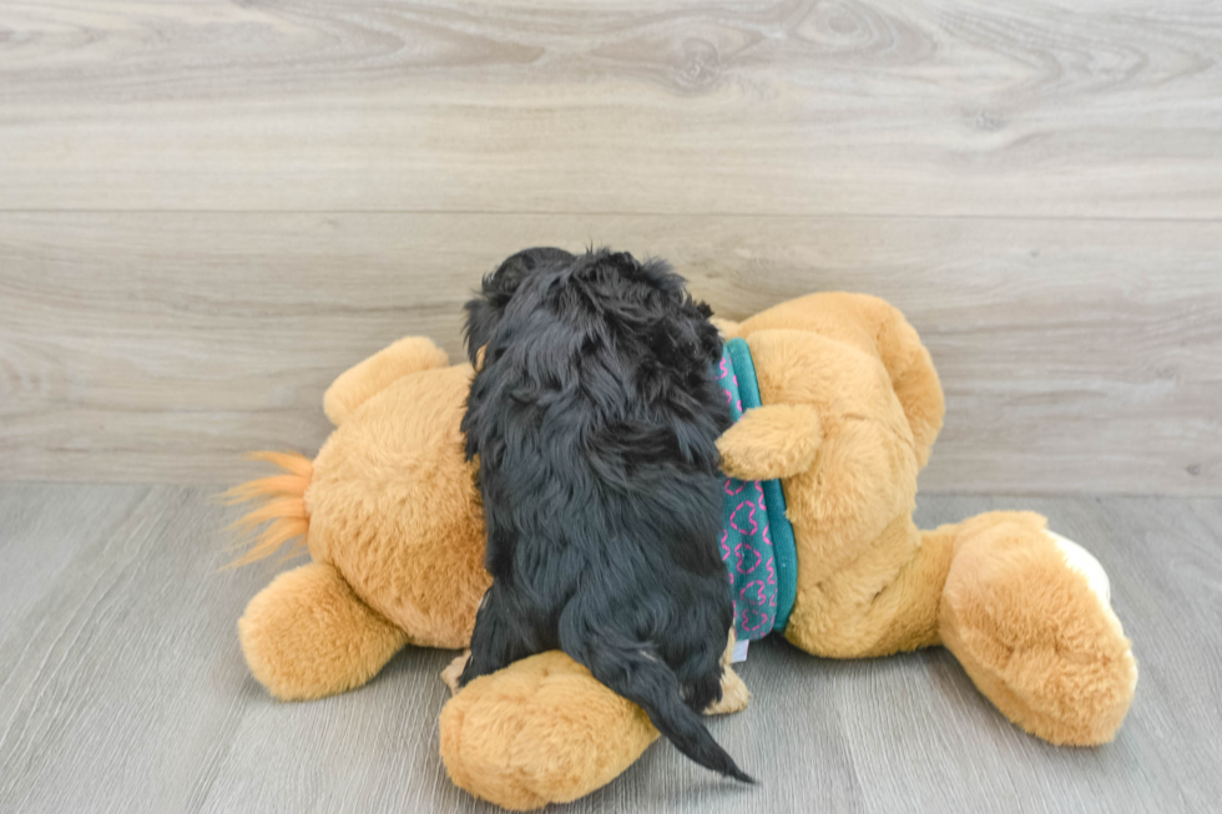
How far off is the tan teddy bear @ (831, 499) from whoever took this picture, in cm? Relative to the camera, the tan teddy bear @ (831, 499) sits at a depth of 50 cm.
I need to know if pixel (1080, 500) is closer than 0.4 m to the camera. No.
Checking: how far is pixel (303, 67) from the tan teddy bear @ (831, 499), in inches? Pixel (303, 67) and the tan teddy bear @ (831, 499) sit about 15 in from each other.
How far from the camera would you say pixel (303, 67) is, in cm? Pixel (303, 67) sits 60 cm from the camera.
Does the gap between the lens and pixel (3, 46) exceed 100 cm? No.
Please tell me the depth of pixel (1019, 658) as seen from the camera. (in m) Pixel (1019, 658) appears at a camera distance of 0.50 m.
